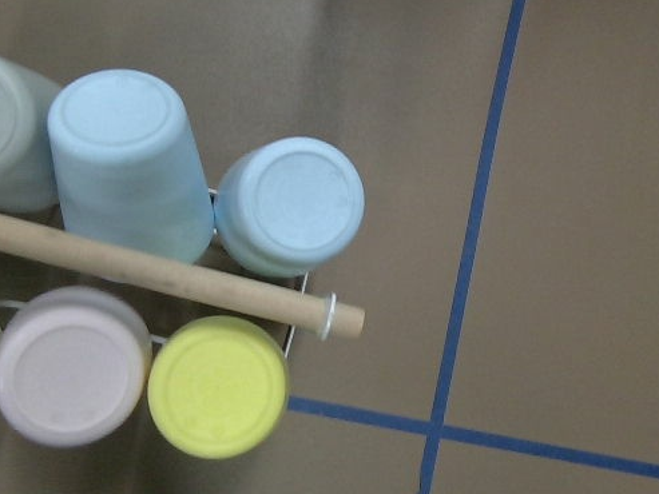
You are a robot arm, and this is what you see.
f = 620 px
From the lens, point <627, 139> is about 0.467 meters away.
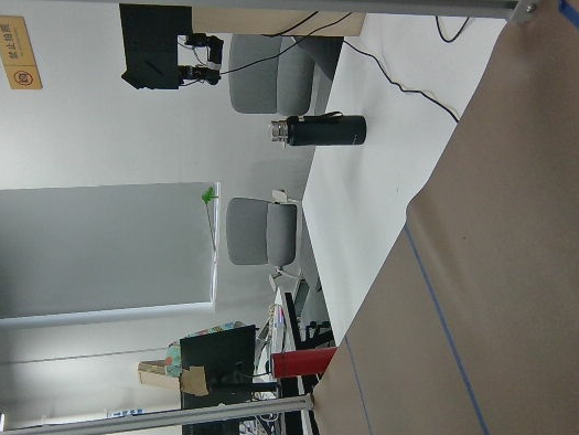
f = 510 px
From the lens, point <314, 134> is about 1.188 meters away.
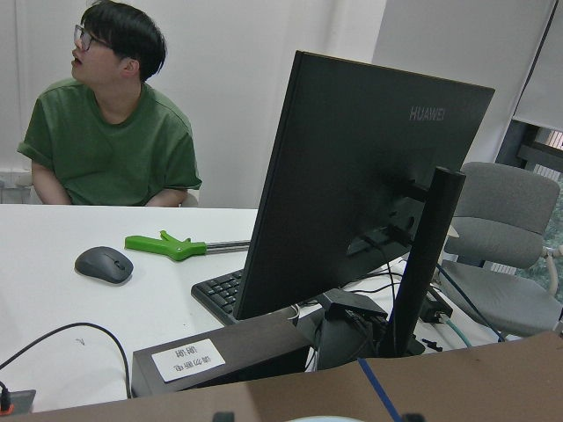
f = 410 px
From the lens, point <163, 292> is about 0.736 meters away.
